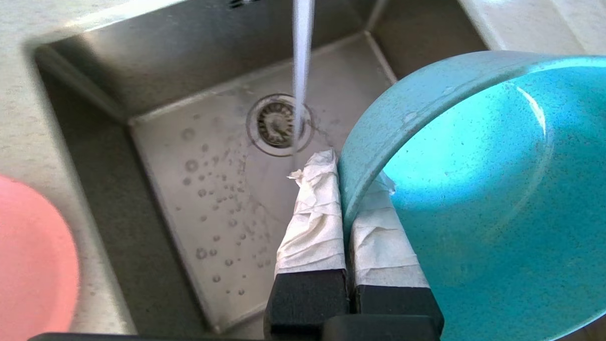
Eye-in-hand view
The range offset of point (197, 212) beyond point (75, 141) is 170 mm.
